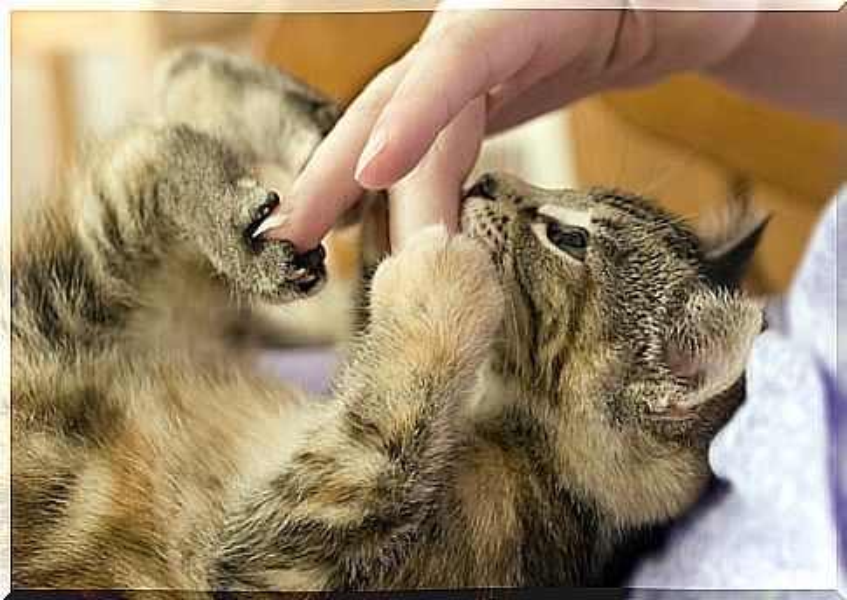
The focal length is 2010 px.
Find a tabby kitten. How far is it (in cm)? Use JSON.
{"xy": [421, 410], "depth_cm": 46.3}
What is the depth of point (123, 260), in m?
0.515
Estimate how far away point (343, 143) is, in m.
0.481
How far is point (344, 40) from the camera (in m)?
0.493
